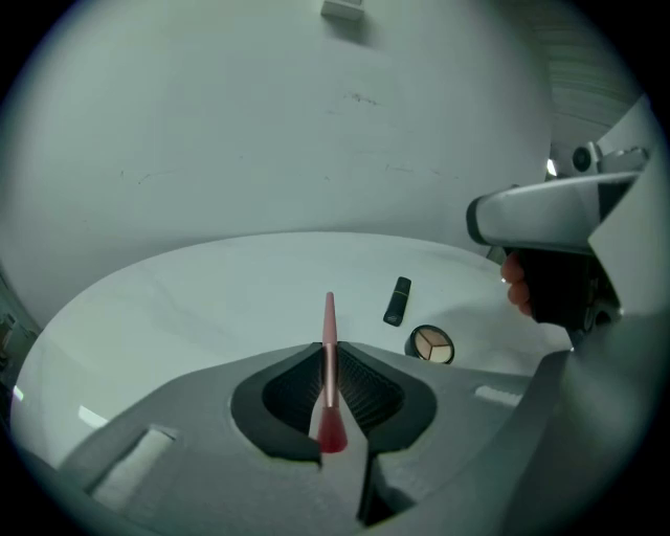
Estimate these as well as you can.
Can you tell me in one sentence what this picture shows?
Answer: A gripper holds a pink makeup brush over a white table where a few cosmetics are lying.
At what distance from the camera does the spot at 336,128 appear? Answer in a sentence.
Answer: The z-distance from the camera to the spot at 336,128 is 27.4 centimetres.
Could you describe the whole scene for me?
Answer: A wide, fisheye view looks past a gripper holding a pink brush toward a white table against a pale wall. A black tube and a small compact with three powder shades lie on the table. On the right, another device is visible with someone's fingers showing beneath it.
I'd like the distance from the camera to the round eyeshadow compact at pixel 431,345. Answer in a sentence.
Answer: The round eyeshadow compact at pixel 431,345 has a depth from the camera of 13.6 centimetres.
Distance, the white wall at pixel 313,127 to the round eyeshadow compact at pixel 431,345? Answer in a sentence.
Answer: A straight line from the white wall at pixel 313,127 to the round eyeshadow compact at pixel 431,345 would be 41.8 centimetres long.
Is the spot at 247,241 nearer to the camera than the lipstick at pixel 398,302, or the other way round? Answer in a sentence.
Answer: Of the spot at 247,241 and the lipstick at pixel 398,302, the one nearer the lens is the lipstick at pixel 398,302.
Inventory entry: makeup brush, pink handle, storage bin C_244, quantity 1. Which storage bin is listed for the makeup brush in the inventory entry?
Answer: The makeup brush is listed under storage bin C_244.
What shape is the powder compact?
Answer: Round.
